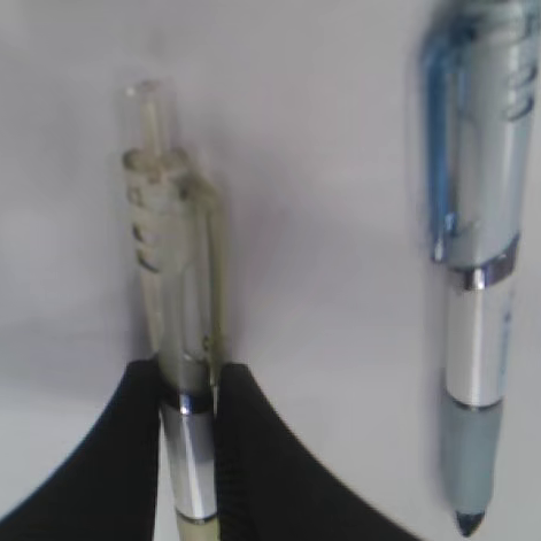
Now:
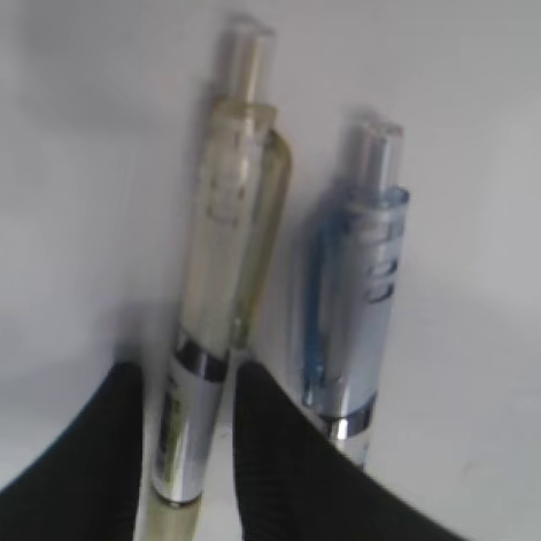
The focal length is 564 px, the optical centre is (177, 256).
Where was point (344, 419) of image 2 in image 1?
[480, 269]
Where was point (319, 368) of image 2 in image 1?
[449, 216]
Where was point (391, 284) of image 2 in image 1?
[531, 95]
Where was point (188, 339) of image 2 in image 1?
moved
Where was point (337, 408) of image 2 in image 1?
[473, 256]
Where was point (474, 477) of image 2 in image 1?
out of view
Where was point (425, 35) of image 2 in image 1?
out of view
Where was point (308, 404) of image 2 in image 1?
[438, 260]
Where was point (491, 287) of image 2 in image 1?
out of view
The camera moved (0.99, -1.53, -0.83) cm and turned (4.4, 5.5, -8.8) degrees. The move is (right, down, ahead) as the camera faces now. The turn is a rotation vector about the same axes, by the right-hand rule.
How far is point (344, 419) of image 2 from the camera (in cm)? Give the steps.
In image 1: (480, 269)
Lens distortion: small
Without the rotation = (480, 269) rotated by (-4.4, -5.5, 8.8) degrees = (407, 351)
Shift in y = 351 - 419 = -68 px
Pixels from centre = 351 - 256 = 95 px
Depth = (focal length × move down - pixels from centre × move ahead) / shift = (564 × (-1.53) - 95 × (-0.83)) / (-68) = (-862.92 - (-78.85)) / (-68) = -784.07 / (-68) = 11.5 cm
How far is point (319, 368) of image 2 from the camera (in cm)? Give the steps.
In image 1: (449, 216)
Lens distortion: small
Without the rotation = (449, 216) rotated by (-4.4, -5.5, 8.8) degrees = (385, 296)
Shift in y = 296 - 368 = -72 px
Pixels from centre = 296 - 256 = 40 px
Depth = (focal length × move down - pixels from centre × move ahead) / shift = (564 × (-1.53) - 40 × (-0.83)) / (-72) = (-862.92 - (-33.2)) / (-72) = -829.72 / (-72) = 11.5 cm
